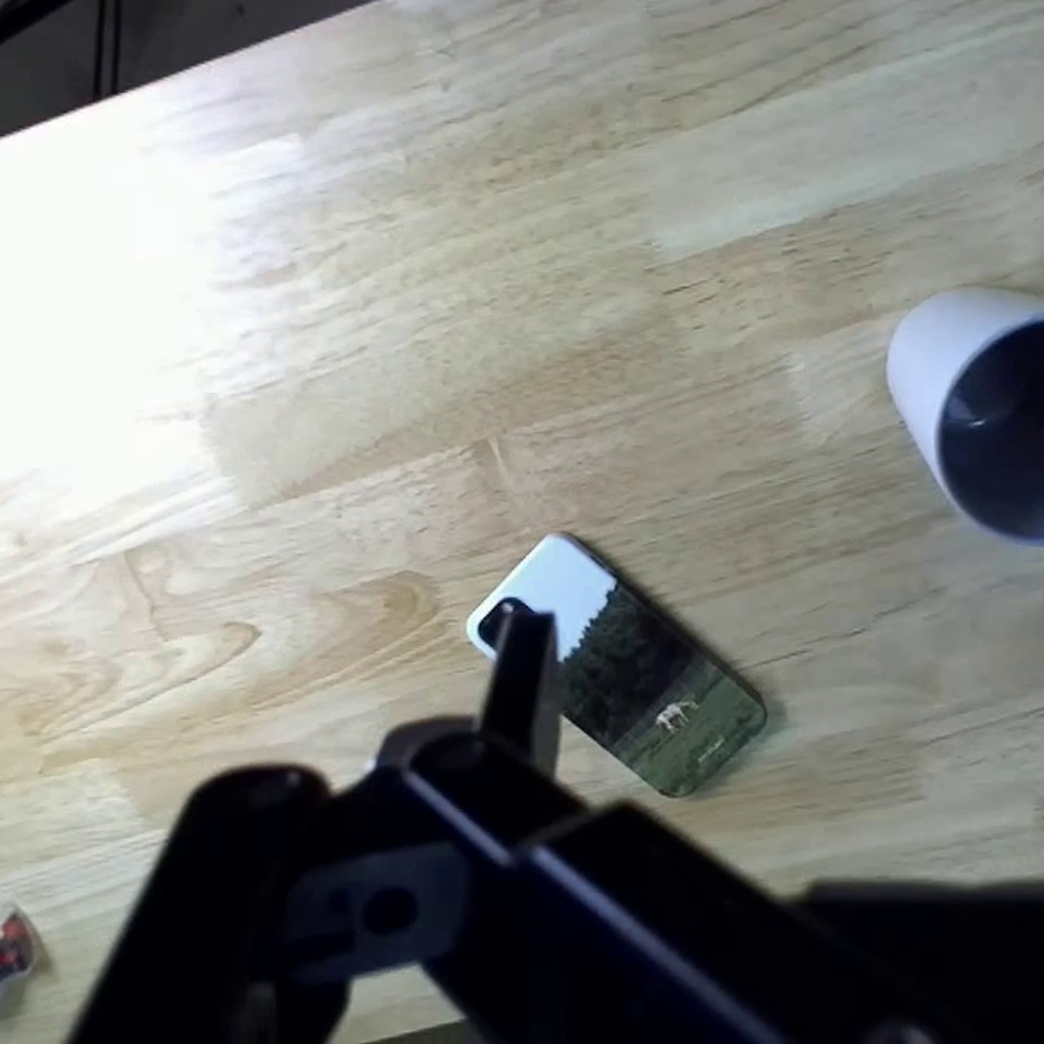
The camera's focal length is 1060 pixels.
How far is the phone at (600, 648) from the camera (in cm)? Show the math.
Physical size ≈ 14.8 cm
Endpoints: (509, 576), (734, 756)
Size in the image = √((734 − 509)² + (756 − 576)²) = 288 px
Distance = focal length × physical size / size in the image = 1060 × 14.8 / 288 = 54.5 cm
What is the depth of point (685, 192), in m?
0.462
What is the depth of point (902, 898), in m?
0.097
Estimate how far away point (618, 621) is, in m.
0.521
